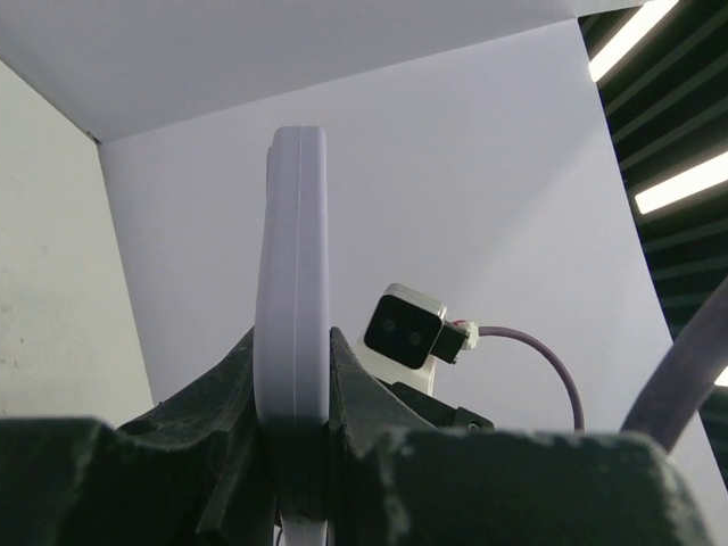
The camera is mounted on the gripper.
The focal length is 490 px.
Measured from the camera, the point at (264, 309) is 3.4 in away.
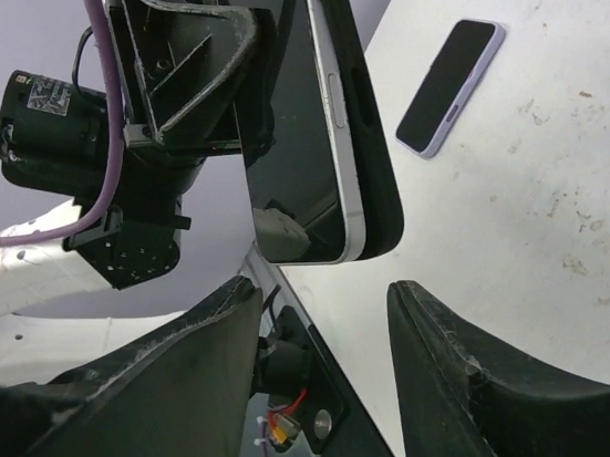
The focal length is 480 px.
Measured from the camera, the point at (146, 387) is 2.6 in away.
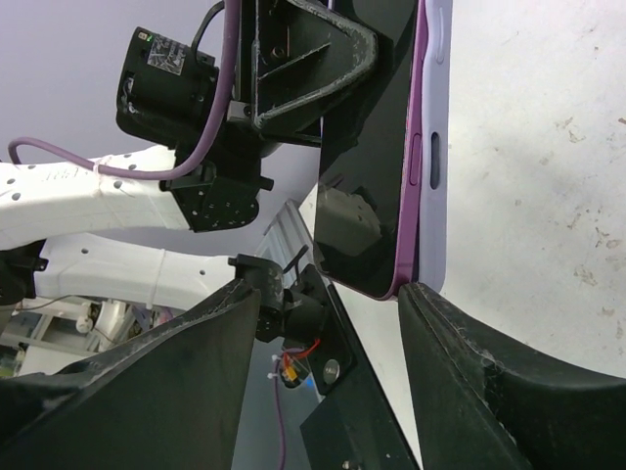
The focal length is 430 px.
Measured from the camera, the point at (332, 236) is 7.2 in away.
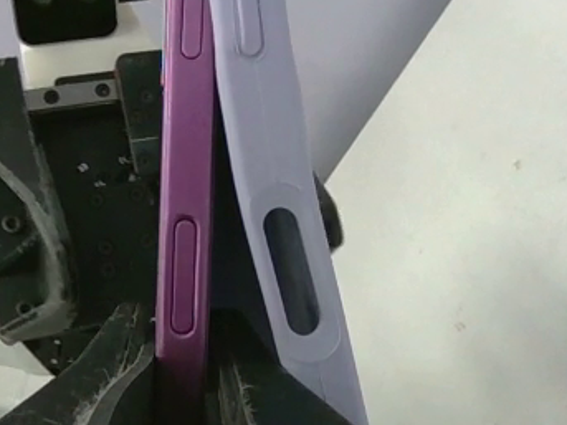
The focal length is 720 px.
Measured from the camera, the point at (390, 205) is 25.1 in away.
